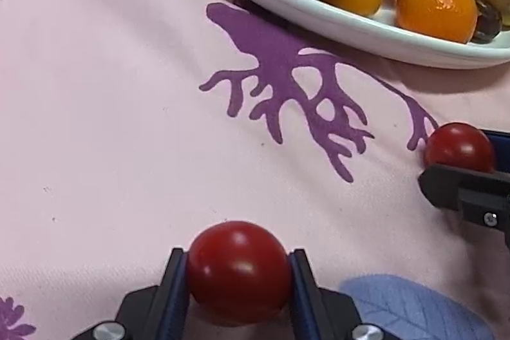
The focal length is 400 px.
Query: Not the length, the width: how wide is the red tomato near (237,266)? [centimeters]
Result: Around 2.9 cm.
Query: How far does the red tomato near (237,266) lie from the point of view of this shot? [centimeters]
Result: Around 10.3 cm.
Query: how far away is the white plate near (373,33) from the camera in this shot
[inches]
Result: Around 6.2 in.
